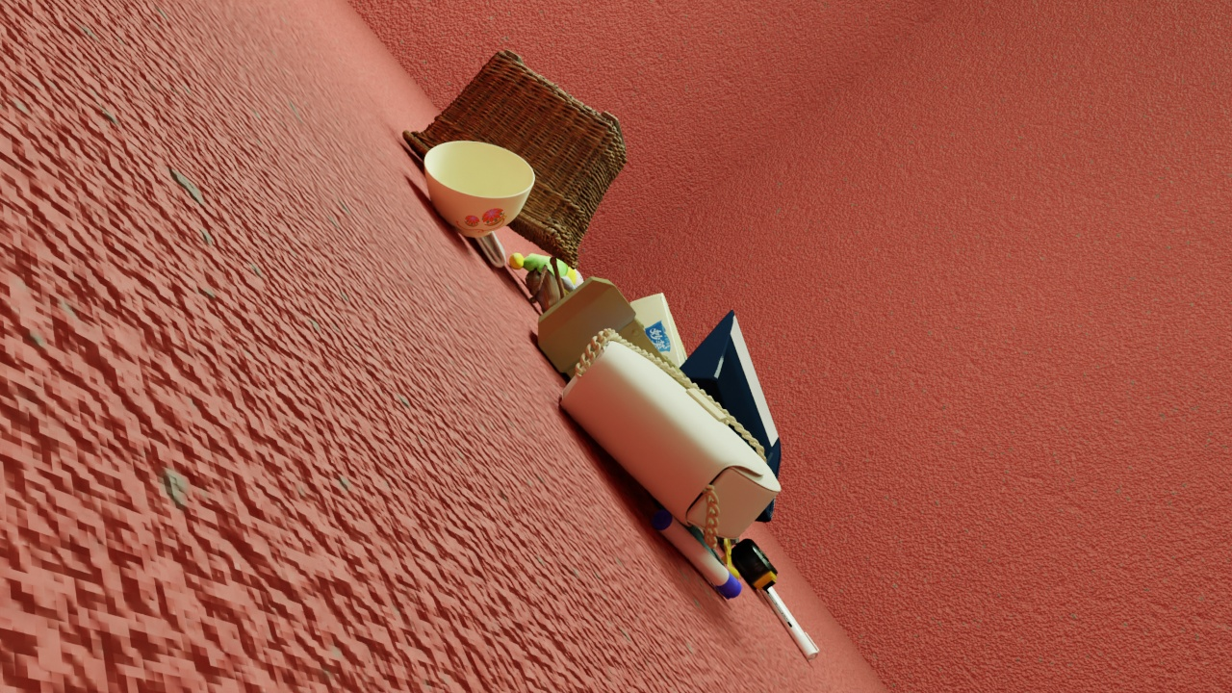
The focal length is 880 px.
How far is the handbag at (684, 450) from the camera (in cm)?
82.1
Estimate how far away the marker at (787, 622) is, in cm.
118.7
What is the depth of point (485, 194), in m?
0.931
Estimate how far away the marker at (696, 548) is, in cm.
80.8
